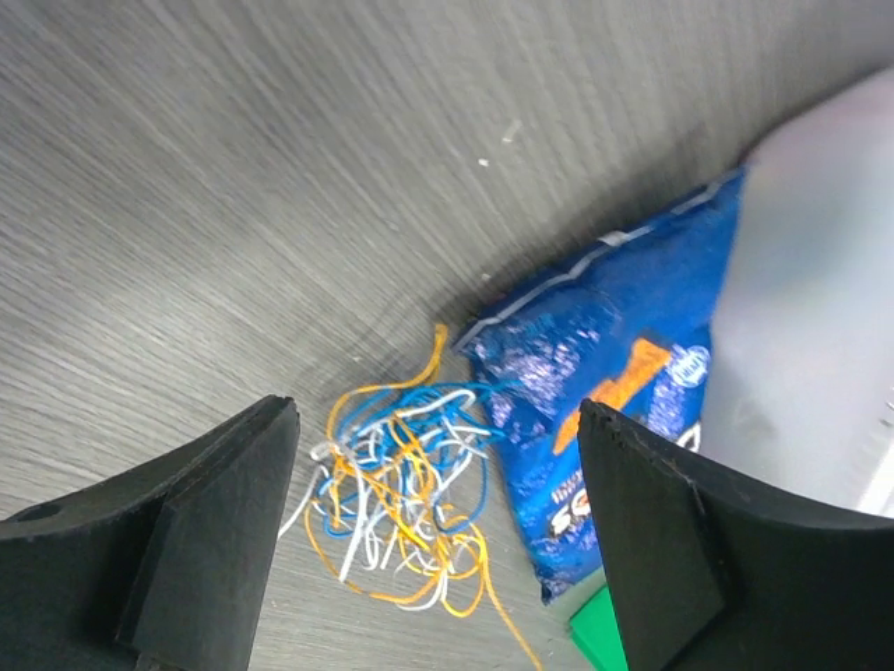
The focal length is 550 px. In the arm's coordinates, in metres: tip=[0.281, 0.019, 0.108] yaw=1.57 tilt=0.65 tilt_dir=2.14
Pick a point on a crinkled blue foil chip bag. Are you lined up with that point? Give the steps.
Crinkled blue foil chip bag: at (606, 327)
Going straight down, the gripper lands at: (309, 281)
Gap right in the picture ~ 0.132 m
Gap up in the picture ~ -0.043 m
Picture right, in the arm's axes = (cos(yaw), sin(yaw)) = (cos(1.57), sin(1.57)) = (0.001, 1.000)
Picture up, in the arm's axes = (-sin(yaw), cos(yaw)) = (-1.000, 0.001)
Move = gap right * picture right + gap up * picture up = 0.132 * (0.001, 1.000) + (-0.043) * (-1.000, 0.001) = (0.043, 0.132) m
Target = tip + move = (0.281, 0.019) + (0.043, 0.132) = (0.324, 0.151) m
Length of the move = sqrt(0.043**2 + 0.132**2) = 0.139 m
Lined up (within 0.02 m)? 0.139 >= 0.02, so no
